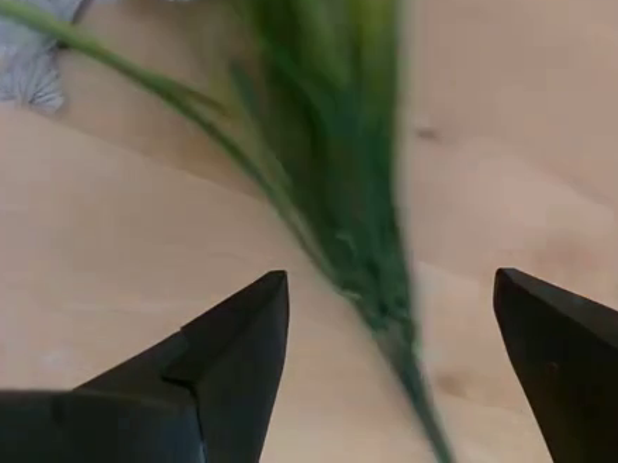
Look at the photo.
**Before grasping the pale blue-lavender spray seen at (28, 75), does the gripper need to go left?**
yes

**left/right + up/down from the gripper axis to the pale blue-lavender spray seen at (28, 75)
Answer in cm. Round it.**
9 centimeters to the left and 5 centimeters up

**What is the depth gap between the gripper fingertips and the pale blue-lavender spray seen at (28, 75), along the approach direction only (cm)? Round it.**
2 centimeters

